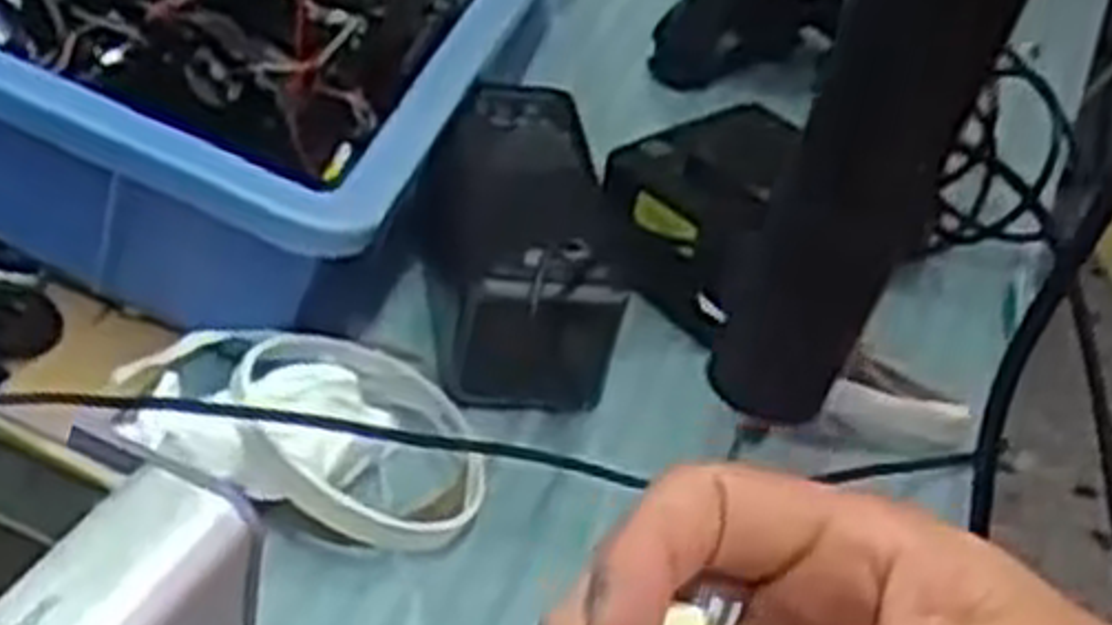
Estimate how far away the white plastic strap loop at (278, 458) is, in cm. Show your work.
Edges: (123, 365), (468, 531)
Real size ~ 11.6 cm
Size in the image = sqrt((468 - 123)**2 + (531 - 365)**2) = 383 px
Focal length ~ 1660 px
Depth = focal length * real size / size in the image = 1660 * 11.6 / 383 = 50.3 cm
